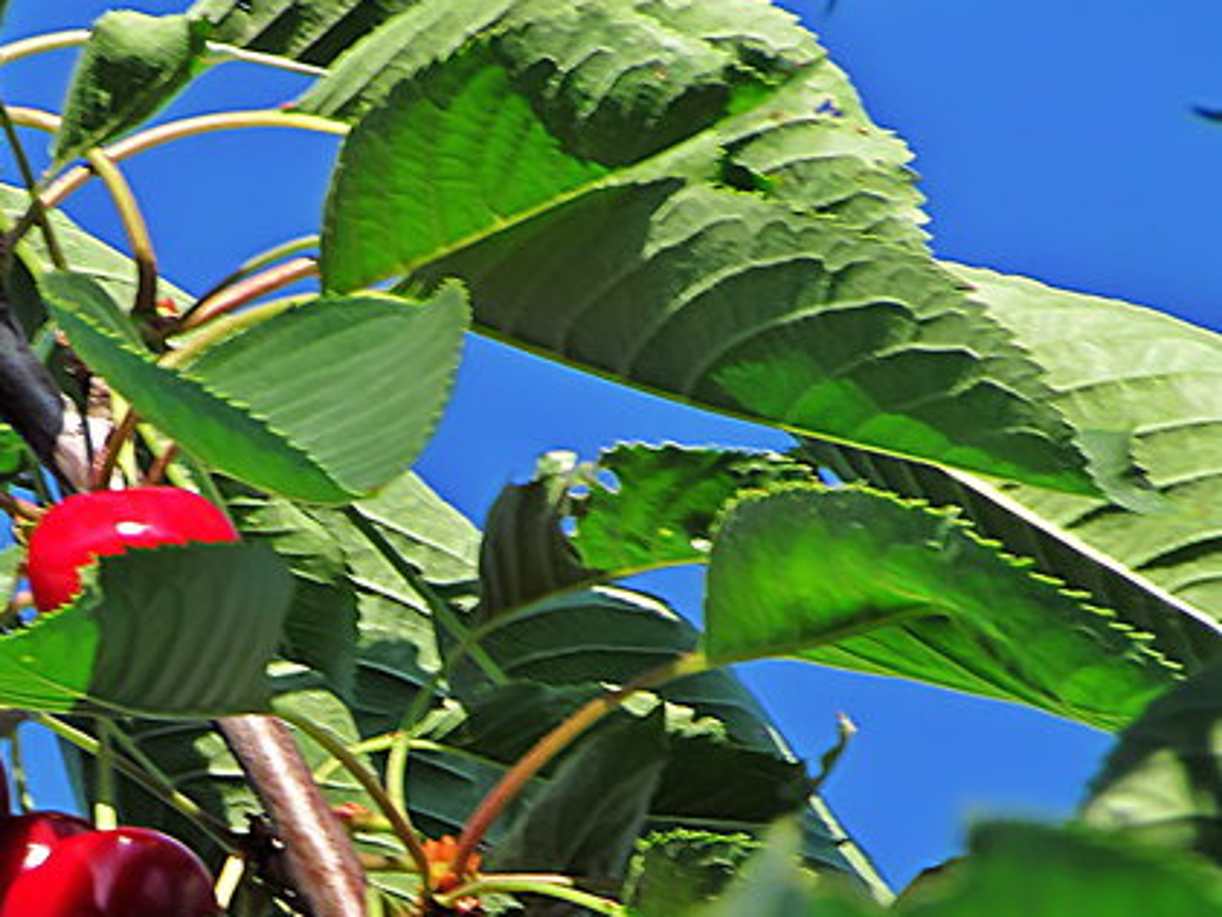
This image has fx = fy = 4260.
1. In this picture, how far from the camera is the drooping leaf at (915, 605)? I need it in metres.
0.421
